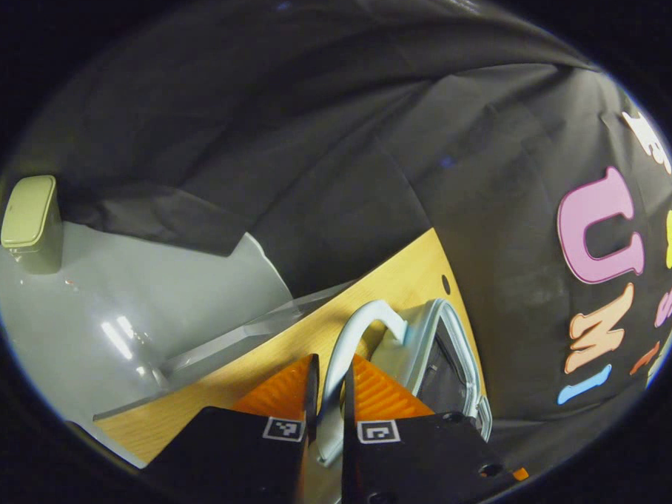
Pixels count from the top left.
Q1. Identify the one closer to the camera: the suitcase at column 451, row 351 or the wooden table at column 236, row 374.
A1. the wooden table

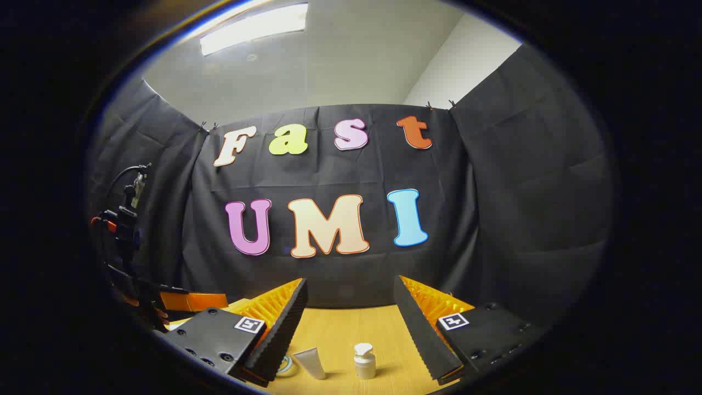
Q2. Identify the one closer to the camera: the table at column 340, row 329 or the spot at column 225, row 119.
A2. the table at column 340, row 329

